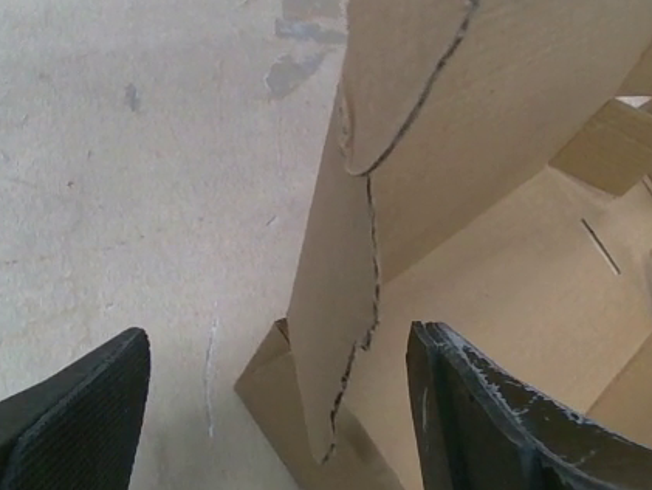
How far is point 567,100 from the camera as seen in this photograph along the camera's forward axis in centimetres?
23.4

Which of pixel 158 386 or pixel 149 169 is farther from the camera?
pixel 149 169

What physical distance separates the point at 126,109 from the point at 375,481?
0.143 metres

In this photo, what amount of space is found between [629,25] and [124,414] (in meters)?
0.192

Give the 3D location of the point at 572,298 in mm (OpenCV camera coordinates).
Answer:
(104, 22, 283)

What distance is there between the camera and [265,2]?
0.872 ft

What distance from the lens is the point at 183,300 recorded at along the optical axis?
0.210m

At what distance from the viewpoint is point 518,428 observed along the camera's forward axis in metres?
0.088

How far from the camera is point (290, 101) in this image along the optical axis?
255 millimetres

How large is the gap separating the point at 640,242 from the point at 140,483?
0.247m

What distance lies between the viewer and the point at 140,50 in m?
0.234

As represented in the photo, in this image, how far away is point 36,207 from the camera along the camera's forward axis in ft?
0.656

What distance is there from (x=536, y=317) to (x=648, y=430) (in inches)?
2.26

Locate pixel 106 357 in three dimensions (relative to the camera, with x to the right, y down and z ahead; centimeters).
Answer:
(-4.0, 2.0, 12.0)

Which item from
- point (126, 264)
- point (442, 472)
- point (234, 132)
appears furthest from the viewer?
point (234, 132)

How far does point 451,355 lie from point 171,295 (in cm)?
11.2

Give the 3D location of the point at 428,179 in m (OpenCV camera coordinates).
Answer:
(0.031, -0.020, 0.200)

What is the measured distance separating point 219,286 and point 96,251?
4.0 cm

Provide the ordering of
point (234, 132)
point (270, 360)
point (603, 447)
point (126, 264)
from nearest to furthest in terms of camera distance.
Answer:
1. point (603, 447)
2. point (270, 360)
3. point (126, 264)
4. point (234, 132)

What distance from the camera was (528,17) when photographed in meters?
0.163

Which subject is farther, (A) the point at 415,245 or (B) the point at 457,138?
(A) the point at 415,245

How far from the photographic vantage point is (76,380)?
107mm

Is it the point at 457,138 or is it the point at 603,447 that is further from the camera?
the point at 457,138
